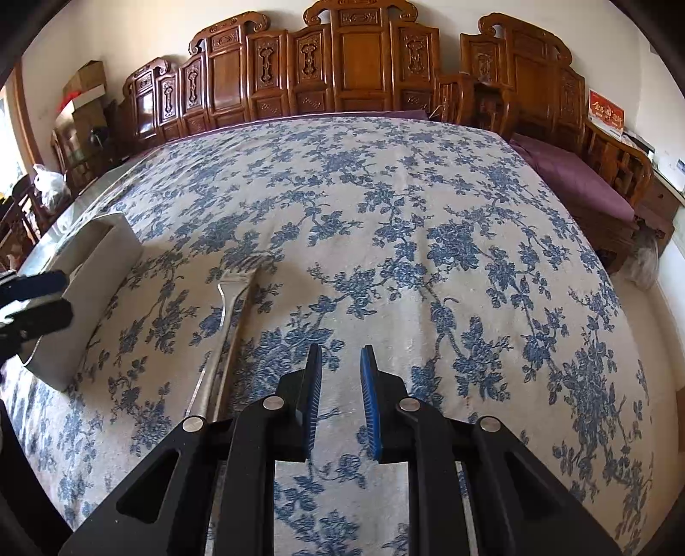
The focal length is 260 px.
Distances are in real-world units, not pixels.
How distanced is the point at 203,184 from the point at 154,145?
1.588m

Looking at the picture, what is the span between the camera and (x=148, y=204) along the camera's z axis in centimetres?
33.5

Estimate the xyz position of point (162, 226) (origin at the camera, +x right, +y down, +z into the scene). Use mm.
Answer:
(-232, -81, 279)

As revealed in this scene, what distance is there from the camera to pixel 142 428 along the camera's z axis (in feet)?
0.403

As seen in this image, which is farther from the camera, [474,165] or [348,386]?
[474,165]

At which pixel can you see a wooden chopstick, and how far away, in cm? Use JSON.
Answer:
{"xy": [227, 374], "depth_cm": 15.0}

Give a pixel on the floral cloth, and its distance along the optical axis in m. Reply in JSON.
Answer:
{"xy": [385, 213], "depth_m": 0.249}

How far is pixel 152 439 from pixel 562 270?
363mm

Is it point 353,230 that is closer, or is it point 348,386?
point 348,386

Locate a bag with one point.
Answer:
[46, 180]

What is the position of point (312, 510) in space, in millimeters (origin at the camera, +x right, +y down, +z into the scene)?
(-14, 112, 98)

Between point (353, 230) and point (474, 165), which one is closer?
point (353, 230)

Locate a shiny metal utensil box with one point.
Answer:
(92, 294)

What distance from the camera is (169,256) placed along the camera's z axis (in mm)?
236

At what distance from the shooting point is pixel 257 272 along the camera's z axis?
208mm

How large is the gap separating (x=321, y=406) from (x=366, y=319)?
0.065 m

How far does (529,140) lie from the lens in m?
0.722

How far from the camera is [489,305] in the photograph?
171 mm

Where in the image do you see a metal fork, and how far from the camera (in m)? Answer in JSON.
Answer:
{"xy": [226, 316], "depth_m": 0.172}

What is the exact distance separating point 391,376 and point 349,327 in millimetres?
75

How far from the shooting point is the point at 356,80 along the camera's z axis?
91.3 cm

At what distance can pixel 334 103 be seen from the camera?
3.275 ft
